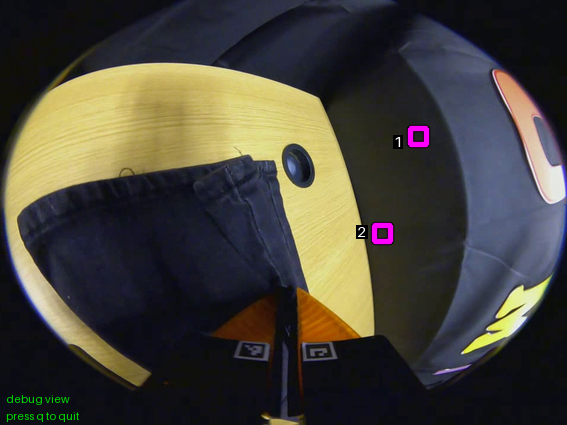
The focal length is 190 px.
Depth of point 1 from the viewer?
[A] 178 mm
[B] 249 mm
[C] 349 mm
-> A
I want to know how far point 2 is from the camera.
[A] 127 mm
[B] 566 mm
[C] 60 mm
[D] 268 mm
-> D
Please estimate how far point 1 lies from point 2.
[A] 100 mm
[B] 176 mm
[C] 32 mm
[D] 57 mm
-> B
